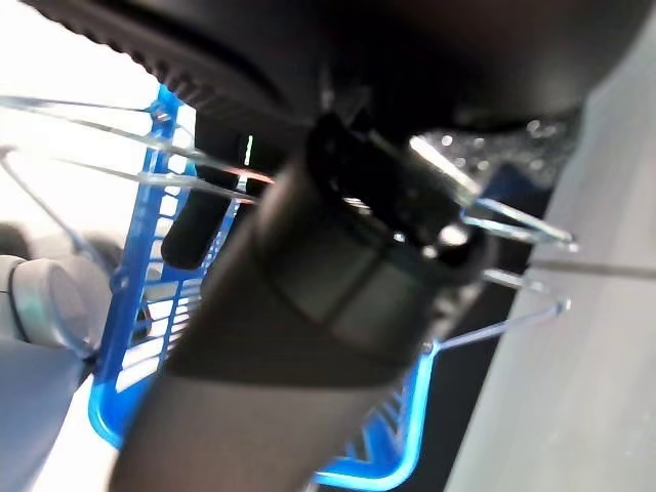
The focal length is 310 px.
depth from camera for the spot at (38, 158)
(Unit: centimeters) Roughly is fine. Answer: 41 cm
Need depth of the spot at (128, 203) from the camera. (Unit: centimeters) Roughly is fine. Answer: 46 cm
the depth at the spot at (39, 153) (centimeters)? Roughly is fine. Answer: 41 cm
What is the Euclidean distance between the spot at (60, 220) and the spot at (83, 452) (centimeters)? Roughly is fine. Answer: 35 cm
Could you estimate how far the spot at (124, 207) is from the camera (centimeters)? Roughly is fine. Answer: 45 cm
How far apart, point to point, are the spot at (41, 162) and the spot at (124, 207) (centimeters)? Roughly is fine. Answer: 11 cm
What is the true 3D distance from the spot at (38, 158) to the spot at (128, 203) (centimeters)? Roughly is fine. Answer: 12 cm
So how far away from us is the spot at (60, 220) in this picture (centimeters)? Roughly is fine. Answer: 42 cm
